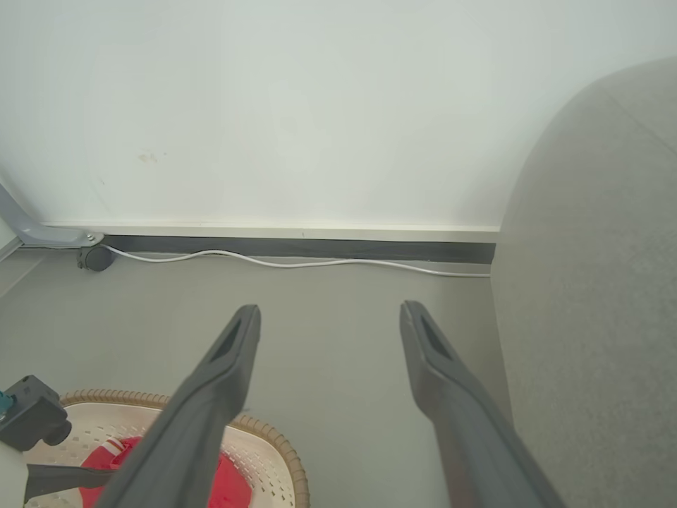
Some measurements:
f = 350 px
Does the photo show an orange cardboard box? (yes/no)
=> no
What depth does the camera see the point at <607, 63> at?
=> 0.414 m
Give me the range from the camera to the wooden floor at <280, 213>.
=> not in the image
